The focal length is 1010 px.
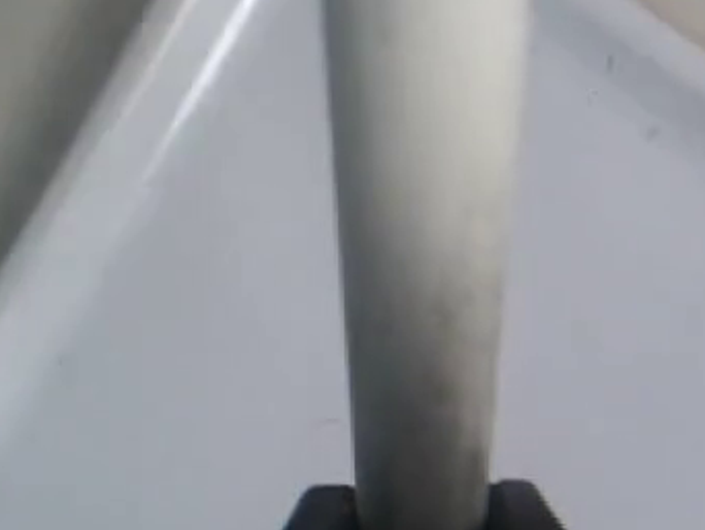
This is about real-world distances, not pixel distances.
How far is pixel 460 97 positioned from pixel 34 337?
200 mm

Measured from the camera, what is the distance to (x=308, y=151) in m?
0.231

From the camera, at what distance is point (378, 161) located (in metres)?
0.075

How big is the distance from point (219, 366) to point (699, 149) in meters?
0.121

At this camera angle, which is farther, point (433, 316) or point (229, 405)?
point (229, 405)

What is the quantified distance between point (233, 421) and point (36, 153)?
7.8 cm

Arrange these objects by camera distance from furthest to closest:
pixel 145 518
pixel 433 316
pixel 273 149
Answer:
pixel 145 518 → pixel 273 149 → pixel 433 316

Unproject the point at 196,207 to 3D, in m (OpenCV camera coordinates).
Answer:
(-0.036, -0.013, 0.238)

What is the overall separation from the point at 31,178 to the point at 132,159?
1.06 inches

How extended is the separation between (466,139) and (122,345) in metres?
0.189

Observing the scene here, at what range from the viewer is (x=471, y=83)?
0.229 ft

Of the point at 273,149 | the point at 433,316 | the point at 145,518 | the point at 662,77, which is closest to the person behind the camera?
the point at 433,316

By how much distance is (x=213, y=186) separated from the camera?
23.6cm

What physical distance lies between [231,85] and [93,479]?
104 millimetres

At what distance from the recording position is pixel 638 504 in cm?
23.4

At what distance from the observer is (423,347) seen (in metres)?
0.085

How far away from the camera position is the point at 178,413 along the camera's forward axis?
25.0 cm

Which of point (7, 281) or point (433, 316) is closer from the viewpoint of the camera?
point (433, 316)

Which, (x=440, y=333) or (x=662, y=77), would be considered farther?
(x=662, y=77)

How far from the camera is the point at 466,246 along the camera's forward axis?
0.259 ft

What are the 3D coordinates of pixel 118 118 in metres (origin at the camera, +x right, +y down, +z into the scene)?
(-0.052, -0.033, 0.231)

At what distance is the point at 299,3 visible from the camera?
0.734ft

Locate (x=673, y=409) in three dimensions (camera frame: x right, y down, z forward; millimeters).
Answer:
(73, 33, 228)
